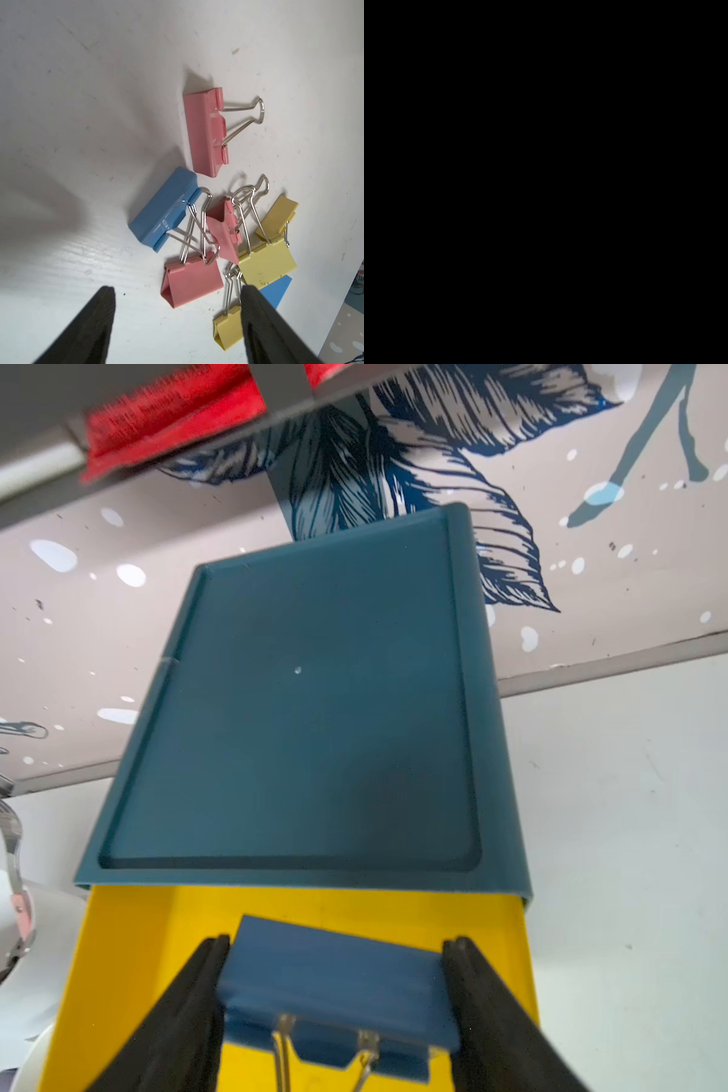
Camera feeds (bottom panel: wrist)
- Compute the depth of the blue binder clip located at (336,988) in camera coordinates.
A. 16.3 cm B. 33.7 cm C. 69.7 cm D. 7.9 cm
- D
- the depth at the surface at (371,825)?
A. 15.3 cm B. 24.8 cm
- A
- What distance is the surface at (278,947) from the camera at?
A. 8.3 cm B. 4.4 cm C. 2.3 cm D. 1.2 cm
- A
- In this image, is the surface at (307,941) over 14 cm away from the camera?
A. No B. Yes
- A
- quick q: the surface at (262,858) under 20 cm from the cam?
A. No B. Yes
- B
